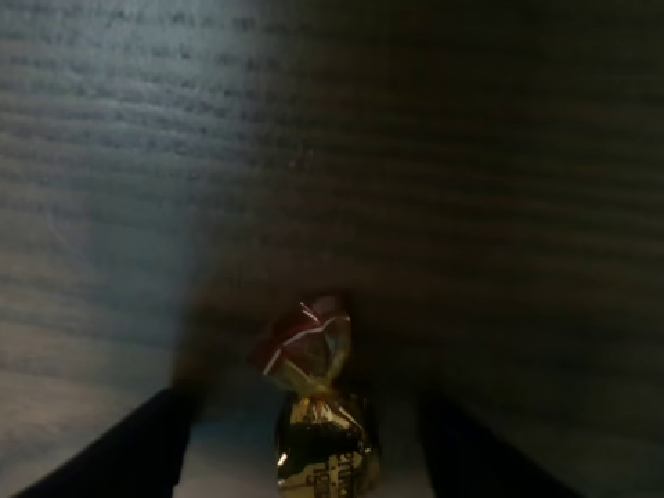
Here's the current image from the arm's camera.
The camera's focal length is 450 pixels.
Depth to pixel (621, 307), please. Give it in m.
0.087
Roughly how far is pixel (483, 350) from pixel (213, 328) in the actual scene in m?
0.053
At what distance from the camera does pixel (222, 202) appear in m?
0.078
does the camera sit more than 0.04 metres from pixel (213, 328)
Yes
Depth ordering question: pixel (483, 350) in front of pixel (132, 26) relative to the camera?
No
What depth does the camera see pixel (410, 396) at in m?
0.094
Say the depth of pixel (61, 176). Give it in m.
0.076
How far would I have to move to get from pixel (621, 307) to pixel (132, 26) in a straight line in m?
0.097
